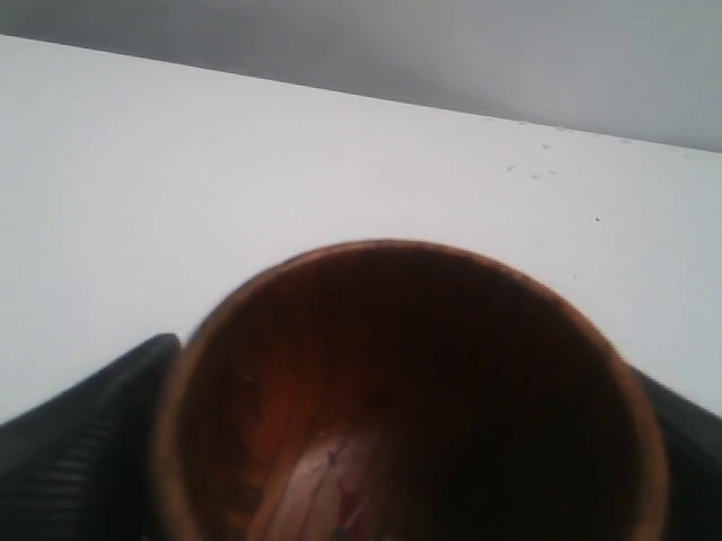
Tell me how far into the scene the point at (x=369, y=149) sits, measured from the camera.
Somewhere near 11 in.

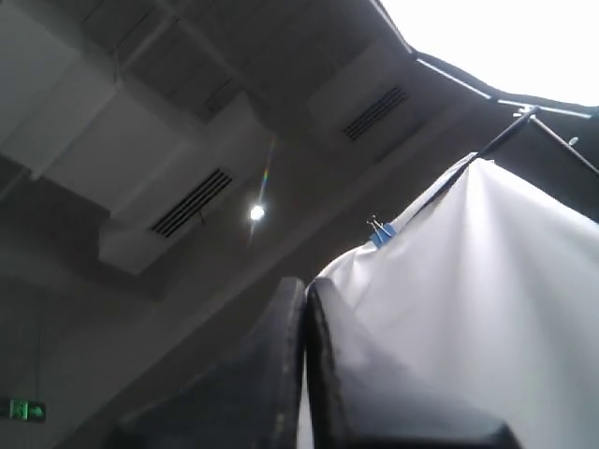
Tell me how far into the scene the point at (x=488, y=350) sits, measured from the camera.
Somewhere near 33 in.

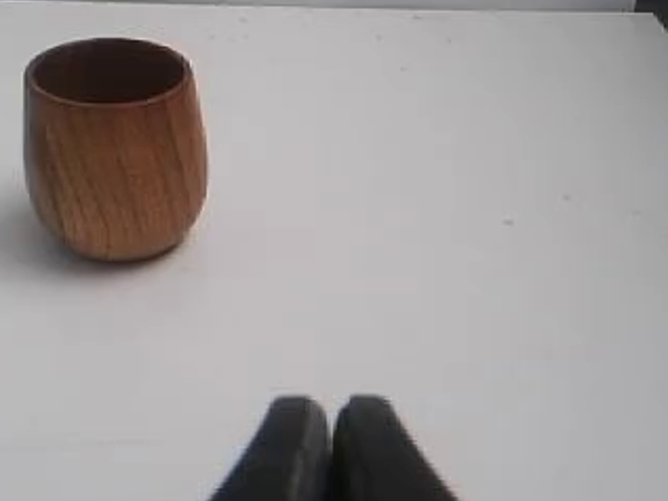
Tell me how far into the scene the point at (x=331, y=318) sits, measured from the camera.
Somewhere near 17 in.

